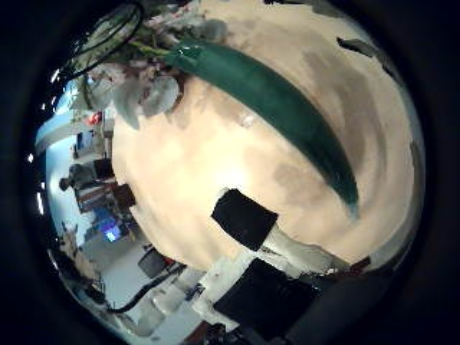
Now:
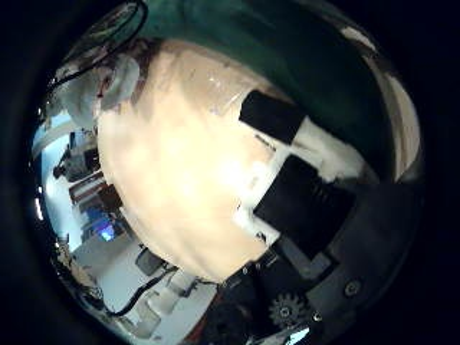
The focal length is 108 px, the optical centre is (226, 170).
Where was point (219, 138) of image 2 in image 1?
[241, 144]
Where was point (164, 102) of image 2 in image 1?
[201, 118]
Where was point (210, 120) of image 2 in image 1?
[236, 132]
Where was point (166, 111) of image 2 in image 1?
[202, 124]
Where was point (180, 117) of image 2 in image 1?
[214, 129]
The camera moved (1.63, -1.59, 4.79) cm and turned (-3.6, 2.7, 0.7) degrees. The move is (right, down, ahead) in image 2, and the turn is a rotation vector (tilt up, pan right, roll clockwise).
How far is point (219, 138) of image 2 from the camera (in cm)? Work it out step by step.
In image 1: (241, 144)
Lens distortion: small
Without the rotation = (241, 144) rotated by (3.6, -2.7, -0.7) degrees = (236, 137)
Parallax in x = 236 - 219 = 17 px
Pixels from centre = 236 - 226 = 10 px
Depth = (focal length * move right - pixels from centre * move ahead) / parallax = (108 * 1.63 - 10 * 4.79) / 17 = (176.04 - 47.9) / 17 = 128.14 / 17 = 7.5 cm
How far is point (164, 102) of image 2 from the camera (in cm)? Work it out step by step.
In image 1: (201, 118)
Lens distortion: too large to triangulate
Depth by eye: about 8.0 cm
